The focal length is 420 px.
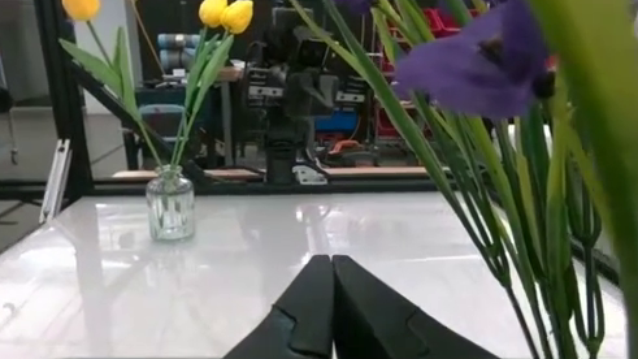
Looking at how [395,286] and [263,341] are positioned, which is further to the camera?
[395,286]

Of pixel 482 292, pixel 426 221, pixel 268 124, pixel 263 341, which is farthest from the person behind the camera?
pixel 268 124

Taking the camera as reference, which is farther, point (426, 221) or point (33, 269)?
point (426, 221)

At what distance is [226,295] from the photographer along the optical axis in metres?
0.428

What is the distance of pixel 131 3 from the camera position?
14.527 ft

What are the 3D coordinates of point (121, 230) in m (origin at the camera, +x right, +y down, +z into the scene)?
(-0.285, 0.074, 0.583)

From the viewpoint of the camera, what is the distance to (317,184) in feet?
2.528

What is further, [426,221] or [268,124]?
[268,124]

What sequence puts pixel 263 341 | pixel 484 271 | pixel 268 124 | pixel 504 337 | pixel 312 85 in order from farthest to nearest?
pixel 268 124 → pixel 312 85 → pixel 484 271 → pixel 504 337 → pixel 263 341

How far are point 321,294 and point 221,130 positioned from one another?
2941 millimetres

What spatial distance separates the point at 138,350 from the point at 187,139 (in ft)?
0.991

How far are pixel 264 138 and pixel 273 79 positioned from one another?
0.166 metres

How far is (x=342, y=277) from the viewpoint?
8.9 cm

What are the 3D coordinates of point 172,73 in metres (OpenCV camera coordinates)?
(-0.989, -0.709, 2.780)

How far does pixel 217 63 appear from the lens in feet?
1.612

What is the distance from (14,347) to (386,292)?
394mm

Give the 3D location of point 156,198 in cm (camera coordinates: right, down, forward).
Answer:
(-21.4, 2.5, 53.8)

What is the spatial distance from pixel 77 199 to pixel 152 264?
0.325 m

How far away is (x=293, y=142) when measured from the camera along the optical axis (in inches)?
29.24

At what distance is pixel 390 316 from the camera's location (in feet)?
0.232

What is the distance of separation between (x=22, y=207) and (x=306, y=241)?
1.728ft

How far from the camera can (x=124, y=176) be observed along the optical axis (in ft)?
2.690

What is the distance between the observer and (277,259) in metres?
0.513
